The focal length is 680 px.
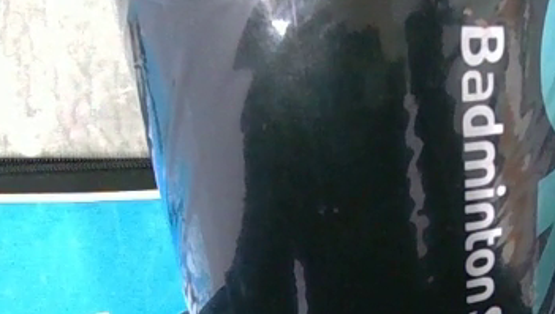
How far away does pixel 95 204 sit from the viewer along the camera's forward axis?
0.27m

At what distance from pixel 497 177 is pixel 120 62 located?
0.711 ft

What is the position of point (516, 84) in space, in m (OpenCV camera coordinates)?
(0.029, -0.009, 0.081)

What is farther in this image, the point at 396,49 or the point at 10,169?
the point at 10,169

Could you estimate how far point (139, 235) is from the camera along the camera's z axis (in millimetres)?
264

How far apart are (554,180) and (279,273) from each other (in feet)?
0.13

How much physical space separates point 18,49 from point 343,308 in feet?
0.77

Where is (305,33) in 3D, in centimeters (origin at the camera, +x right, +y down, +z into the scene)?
(0.4, -1.3, 7.8)

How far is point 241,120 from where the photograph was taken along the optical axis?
85mm

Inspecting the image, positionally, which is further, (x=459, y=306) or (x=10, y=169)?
(x=10, y=169)

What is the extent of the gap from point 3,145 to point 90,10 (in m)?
0.06

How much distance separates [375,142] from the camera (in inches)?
3.19

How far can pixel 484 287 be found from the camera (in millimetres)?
89

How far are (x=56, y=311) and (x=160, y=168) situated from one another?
0.631ft

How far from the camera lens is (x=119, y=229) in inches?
10.48

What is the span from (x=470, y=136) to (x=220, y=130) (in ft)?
0.10

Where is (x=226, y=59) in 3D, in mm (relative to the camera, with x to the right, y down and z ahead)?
(-5, -11, 83)

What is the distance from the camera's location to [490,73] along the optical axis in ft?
0.26

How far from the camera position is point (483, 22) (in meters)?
0.08

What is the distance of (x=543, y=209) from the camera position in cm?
9.0

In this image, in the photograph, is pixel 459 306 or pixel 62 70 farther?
pixel 62 70
